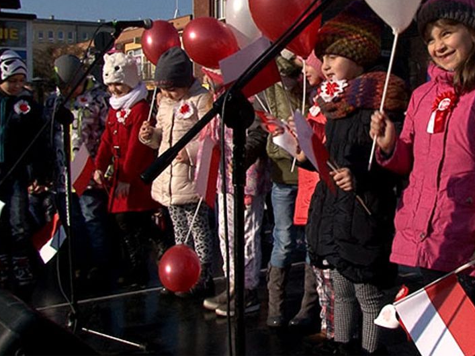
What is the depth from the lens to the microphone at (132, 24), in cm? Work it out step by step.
Edges: (112, 25), (152, 23)
Real size parallel to the image plane ~ 21.3 cm
Size in the image = sqrt((152 - 112)**2 + (25 - 23)**2) = 40 px
Focal length ~ 670 px
Distance from the camera = focal length * real size / size in the image = 670 * 21.3 / 40 = 356.8 cm
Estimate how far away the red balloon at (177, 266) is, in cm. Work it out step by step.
Edges: (180, 244), (180, 293)
Real size parallel to the image plane ~ 24.3 cm
Size in the image = 293 - 244 = 49 px
Distance from the camera = focal length * real size / size in the image = 670 * 24.3 / 49 = 332.3 cm
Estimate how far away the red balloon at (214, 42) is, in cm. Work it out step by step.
Edges: (191, 20), (225, 58)
Real size parallel to the image plane ~ 27.5 cm
Size in the image = sqrt((225 - 191)**2 + (58 - 20)**2) = 51 px
Distance from the camera = focal length * real size / size in the image = 670 * 27.5 / 51 = 361.3 cm
